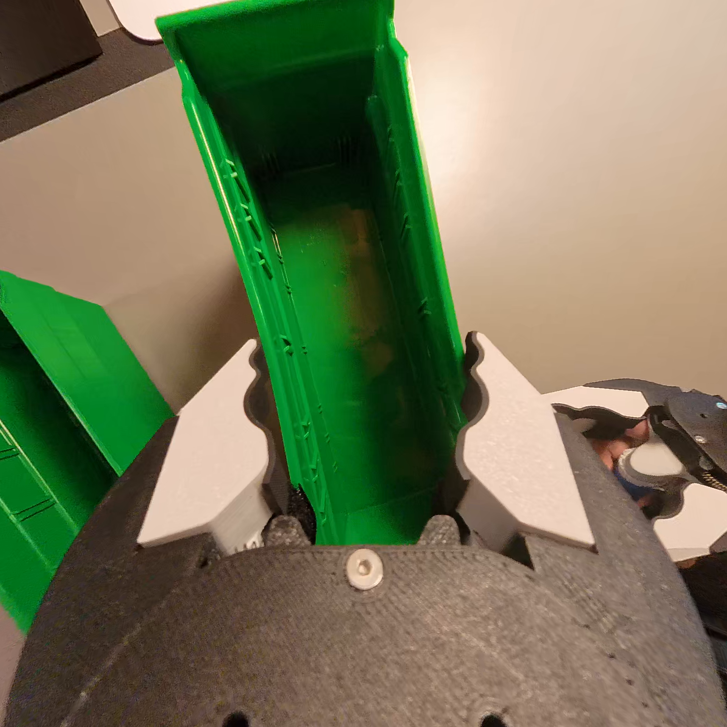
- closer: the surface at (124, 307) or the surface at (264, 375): The surface at (264, 375)
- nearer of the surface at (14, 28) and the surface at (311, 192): The surface at (311, 192)
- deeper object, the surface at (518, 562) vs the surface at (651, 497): The surface at (651, 497)
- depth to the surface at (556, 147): 296mm
